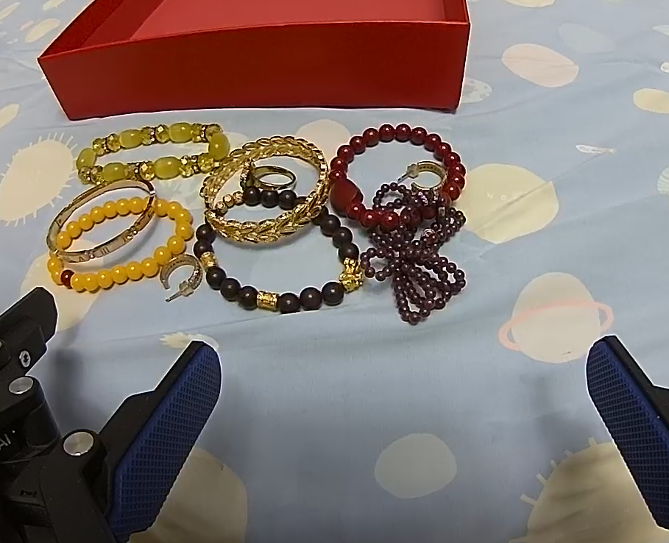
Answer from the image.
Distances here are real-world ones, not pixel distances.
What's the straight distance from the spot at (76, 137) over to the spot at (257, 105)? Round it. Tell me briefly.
Approximately 12 cm.
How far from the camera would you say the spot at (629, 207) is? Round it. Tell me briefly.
Close to 17 cm.
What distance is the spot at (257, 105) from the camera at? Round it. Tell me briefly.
Somewhere near 23 cm.
